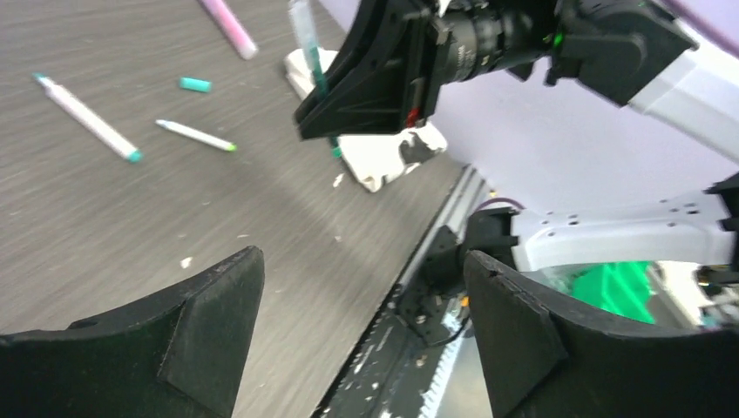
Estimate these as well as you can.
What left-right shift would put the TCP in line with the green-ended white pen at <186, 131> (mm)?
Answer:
Probably 197 millimetres to the left.
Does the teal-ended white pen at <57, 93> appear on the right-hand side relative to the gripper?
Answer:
No
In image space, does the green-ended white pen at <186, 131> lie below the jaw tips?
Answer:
No.
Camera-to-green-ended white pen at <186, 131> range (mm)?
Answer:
408 millimetres.
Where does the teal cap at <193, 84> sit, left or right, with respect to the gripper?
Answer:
My answer: left.
